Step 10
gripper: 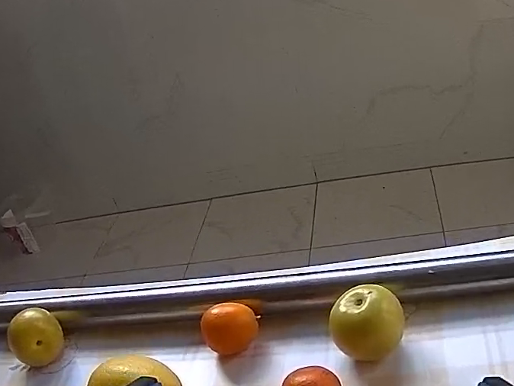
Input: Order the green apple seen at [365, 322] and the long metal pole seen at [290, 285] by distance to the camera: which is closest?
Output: the green apple
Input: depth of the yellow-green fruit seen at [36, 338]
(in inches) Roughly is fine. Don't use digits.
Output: sixteen inches
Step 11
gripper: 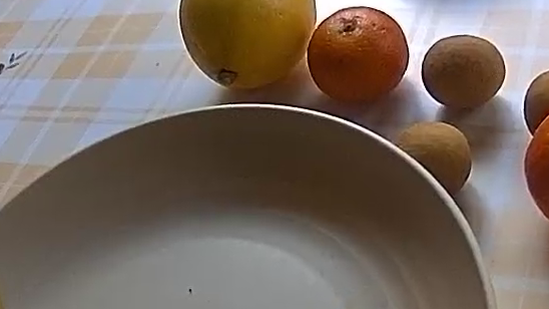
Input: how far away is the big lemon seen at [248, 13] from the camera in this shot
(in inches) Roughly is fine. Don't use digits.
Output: eleven inches
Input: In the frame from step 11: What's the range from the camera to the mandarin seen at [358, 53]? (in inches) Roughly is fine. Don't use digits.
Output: ten inches
